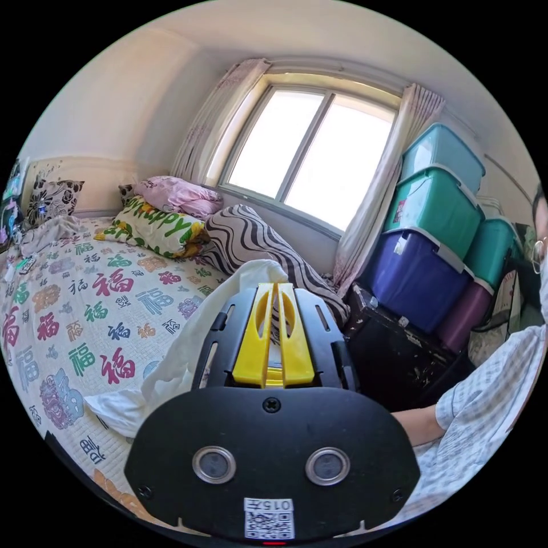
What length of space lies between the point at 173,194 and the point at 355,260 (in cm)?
164.6

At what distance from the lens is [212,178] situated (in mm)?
1765

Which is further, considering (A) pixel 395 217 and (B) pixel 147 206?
(B) pixel 147 206

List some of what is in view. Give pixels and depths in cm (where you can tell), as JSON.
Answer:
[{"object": "pillows", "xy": [166, 220], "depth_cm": 114.5}, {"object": "window", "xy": [308, 157]}, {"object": "bed", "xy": [85, 319]}]

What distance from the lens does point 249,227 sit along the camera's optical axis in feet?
3.666

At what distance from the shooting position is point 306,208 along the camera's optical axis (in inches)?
64.02

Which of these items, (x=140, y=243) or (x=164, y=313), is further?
(x=140, y=243)

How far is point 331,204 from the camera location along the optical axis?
1.519m

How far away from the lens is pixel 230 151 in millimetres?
1706

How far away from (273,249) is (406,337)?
3.059 feet

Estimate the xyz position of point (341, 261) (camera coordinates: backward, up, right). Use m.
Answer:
(-1.230, 0.145, 0.527)

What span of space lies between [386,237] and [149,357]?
1446mm

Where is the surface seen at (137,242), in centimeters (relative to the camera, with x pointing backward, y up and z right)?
(-107.0, 32.9, -122.9)

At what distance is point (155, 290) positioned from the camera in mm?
781

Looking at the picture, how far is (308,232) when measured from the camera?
4.631 ft

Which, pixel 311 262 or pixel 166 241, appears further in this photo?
pixel 311 262

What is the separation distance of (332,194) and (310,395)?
5.932ft

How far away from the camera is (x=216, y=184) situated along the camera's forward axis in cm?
184.6
